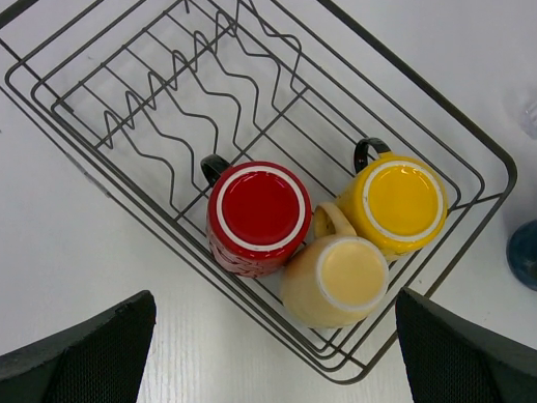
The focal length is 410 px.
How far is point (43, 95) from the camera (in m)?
0.424
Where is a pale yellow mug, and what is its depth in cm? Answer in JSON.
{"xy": [336, 281], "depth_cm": 29.6}
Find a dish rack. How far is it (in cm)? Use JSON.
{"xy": [157, 84], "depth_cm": 43.6}
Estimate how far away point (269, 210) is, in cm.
31.9
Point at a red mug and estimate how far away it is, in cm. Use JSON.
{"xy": [260, 211], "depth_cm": 31.8}
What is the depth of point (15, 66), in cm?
42.3
